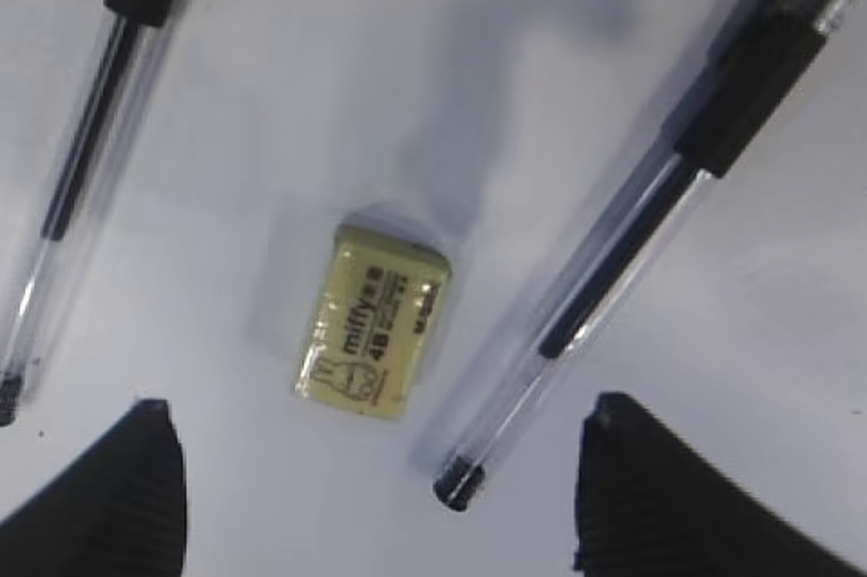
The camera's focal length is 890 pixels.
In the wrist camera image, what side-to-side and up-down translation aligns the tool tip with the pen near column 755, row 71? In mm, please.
right: 66 millimetres, up: 35 millimetres

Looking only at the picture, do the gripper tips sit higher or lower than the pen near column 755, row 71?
lower

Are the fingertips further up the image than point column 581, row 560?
yes

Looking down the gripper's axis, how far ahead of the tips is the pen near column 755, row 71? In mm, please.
about 51 millimetres

